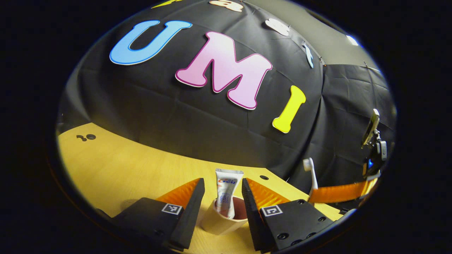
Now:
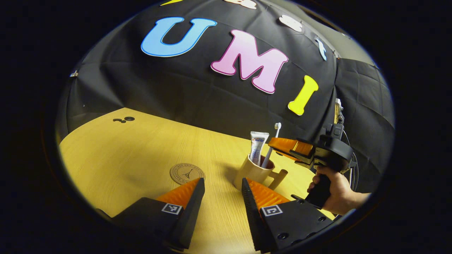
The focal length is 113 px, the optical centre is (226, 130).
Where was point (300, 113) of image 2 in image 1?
[286, 131]
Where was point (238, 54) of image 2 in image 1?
[211, 60]
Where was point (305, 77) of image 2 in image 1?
[292, 87]
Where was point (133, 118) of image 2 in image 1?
[95, 137]
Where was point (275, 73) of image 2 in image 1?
[257, 84]
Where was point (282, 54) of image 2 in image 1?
[266, 61]
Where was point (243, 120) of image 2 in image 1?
[216, 143]
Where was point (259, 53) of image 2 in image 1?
[237, 59]
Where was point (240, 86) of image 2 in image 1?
[212, 101]
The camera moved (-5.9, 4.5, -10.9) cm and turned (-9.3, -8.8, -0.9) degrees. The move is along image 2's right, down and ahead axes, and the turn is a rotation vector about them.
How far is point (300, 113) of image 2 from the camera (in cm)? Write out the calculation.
In image 1: (286, 131)
Lens distortion: too large to triangulate
Depth by eye ≈ 64.7 cm
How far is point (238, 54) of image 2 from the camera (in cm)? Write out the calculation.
In image 1: (211, 60)
Lens distortion: too large to triangulate
Depth by eye ≈ 42.1 cm
